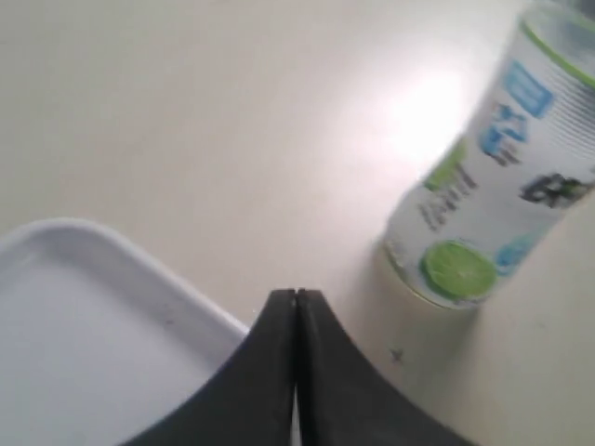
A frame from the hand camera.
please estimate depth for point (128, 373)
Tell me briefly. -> It's roughly 18.0 cm from the lens.
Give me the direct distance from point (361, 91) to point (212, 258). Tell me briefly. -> Approximately 21.1 cm.
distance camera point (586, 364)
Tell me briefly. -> Its depth is about 25.4 cm.
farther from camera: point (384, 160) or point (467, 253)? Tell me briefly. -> Point (384, 160).
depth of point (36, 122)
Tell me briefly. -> It's roughly 26.1 cm from the lens.
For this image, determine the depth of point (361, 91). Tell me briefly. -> Depth: 37.6 cm.
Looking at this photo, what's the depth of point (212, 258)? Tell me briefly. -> Estimated at 23.2 cm.
